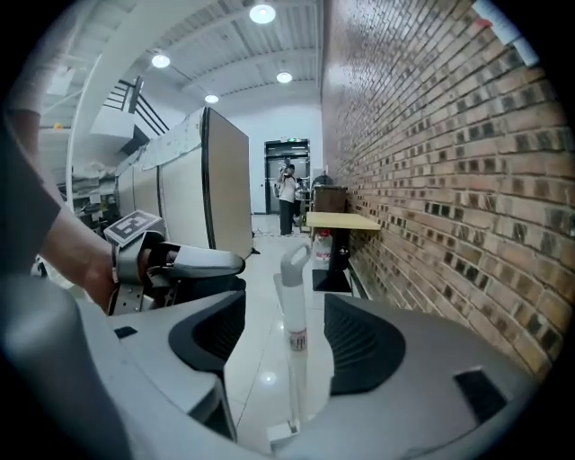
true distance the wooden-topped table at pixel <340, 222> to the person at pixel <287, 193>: 2.1 meters
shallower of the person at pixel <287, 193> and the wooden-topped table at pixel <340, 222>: The wooden-topped table
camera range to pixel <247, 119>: 4.9 meters
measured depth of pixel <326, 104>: 3.1 meters
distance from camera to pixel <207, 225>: 1.2 meters
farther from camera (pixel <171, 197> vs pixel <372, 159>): Pixel <171, 197>
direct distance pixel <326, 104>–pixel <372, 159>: 3.7 meters
